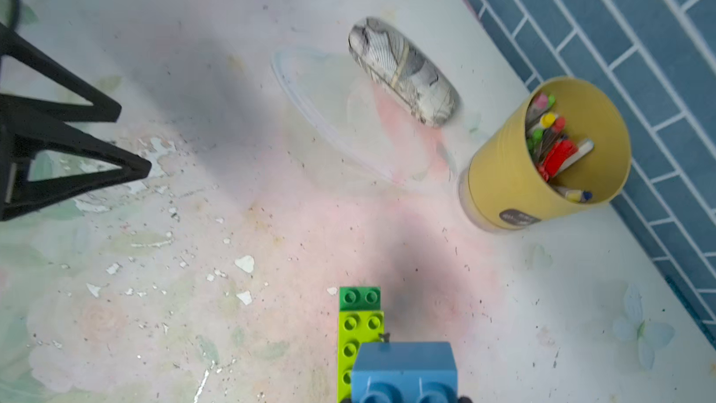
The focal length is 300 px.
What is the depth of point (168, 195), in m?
0.337
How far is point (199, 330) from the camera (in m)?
0.324
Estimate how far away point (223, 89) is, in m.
0.373
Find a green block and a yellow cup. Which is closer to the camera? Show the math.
Green block: at (358, 298), depth ≈ 22.6 cm
Yellow cup: at (507, 197), depth ≈ 31.0 cm
Comparison: 22.6 < 31.0
Closer to the camera: green block
